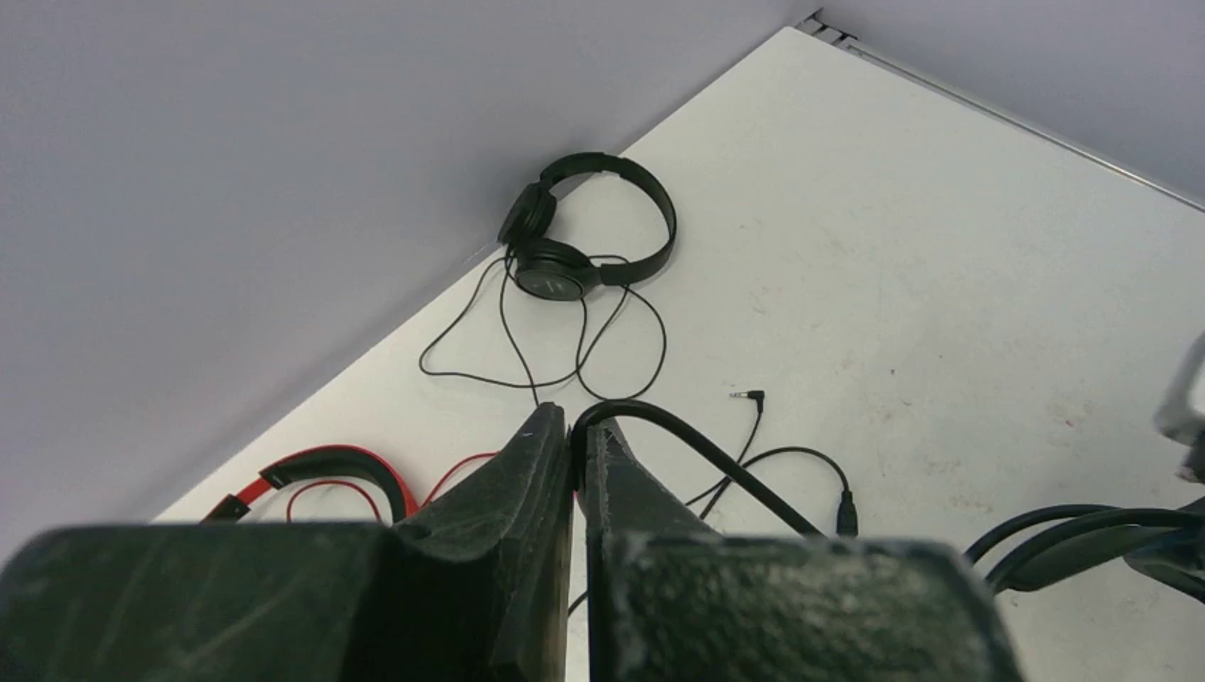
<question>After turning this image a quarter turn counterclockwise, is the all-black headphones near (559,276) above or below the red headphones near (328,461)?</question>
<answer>Above.</answer>
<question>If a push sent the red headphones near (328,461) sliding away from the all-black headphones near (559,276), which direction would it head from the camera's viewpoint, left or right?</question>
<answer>Left.</answer>
